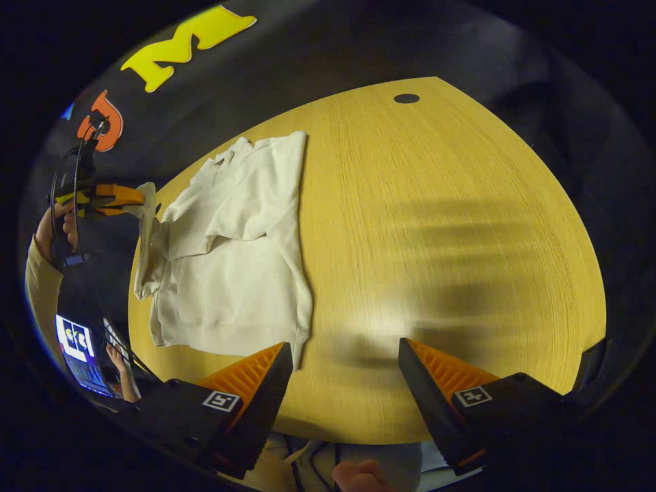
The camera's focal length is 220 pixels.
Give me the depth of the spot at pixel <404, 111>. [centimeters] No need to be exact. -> ~33 centimeters
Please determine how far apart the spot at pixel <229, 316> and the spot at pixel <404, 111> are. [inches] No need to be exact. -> ~20 inches
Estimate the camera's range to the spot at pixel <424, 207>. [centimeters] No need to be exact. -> ~24 centimeters
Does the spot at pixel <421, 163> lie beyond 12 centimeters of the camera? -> Yes
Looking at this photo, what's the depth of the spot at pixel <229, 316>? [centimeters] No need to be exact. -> ~28 centimeters
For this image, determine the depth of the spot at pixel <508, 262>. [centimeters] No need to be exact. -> ~17 centimeters
